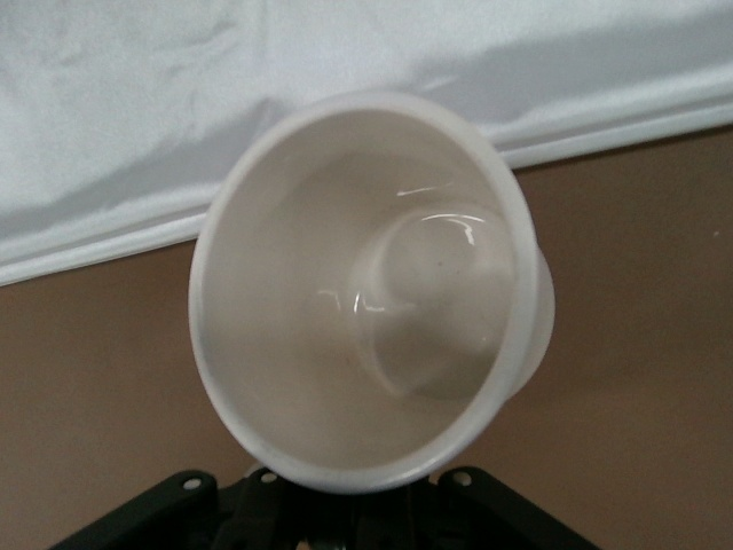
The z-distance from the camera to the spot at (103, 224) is 11.6 in.
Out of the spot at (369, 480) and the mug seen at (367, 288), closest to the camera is the spot at (369, 480).
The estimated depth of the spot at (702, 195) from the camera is 7.6 in.
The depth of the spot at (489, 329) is 6.9 in.
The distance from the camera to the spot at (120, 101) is 10.9 in.
